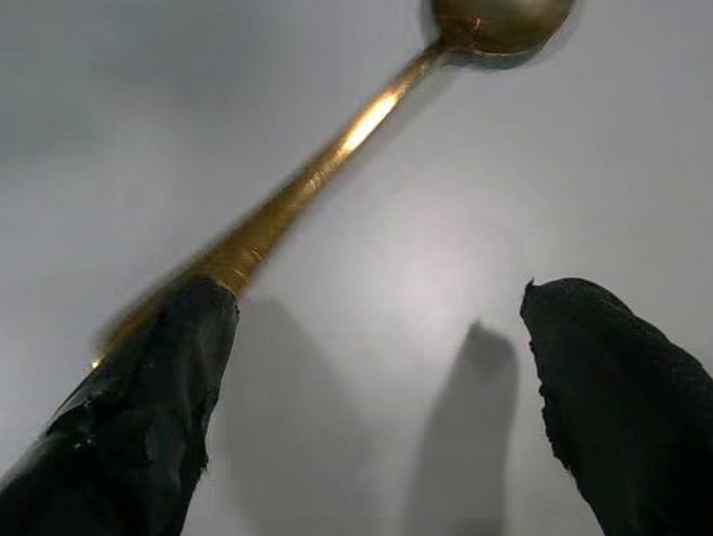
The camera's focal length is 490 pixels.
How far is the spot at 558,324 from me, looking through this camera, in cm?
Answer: 8.7 centimeters
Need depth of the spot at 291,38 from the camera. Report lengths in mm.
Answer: 126 millimeters
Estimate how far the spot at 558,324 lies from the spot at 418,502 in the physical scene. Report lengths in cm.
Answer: 5.1 centimeters
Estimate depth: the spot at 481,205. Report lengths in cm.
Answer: 12.5 centimeters
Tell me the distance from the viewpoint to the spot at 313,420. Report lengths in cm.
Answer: 10.9 centimeters
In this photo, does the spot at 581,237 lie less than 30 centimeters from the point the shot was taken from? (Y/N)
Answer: Y
